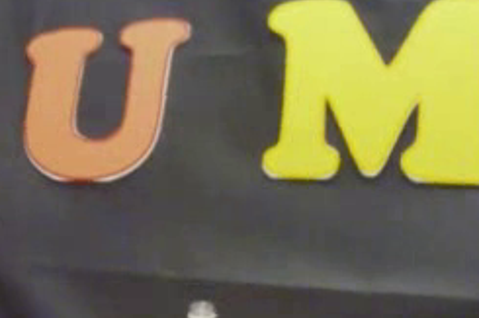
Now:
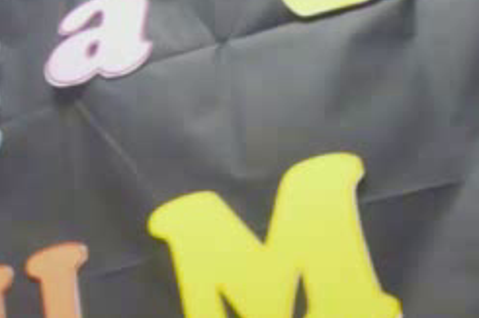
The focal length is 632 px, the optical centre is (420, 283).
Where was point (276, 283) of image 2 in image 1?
[388, 107]
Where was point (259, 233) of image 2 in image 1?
[385, 53]
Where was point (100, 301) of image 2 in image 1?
[192, 84]
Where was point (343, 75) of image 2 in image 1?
out of view
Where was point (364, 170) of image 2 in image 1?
out of view
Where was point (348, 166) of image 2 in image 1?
out of view
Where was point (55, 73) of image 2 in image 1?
out of view
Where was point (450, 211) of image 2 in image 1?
out of view
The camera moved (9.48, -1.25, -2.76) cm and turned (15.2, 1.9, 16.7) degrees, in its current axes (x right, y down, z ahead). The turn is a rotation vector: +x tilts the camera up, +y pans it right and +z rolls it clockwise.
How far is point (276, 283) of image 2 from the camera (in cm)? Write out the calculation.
In image 1: (388, 107)
Lens distortion: too large to triangulate
Depth by eye ≈ 89.2 cm
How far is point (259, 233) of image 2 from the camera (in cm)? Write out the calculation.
In image 1: (385, 53)
Lens distortion: too large to triangulate
Depth by eye ≈ 90.3 cm
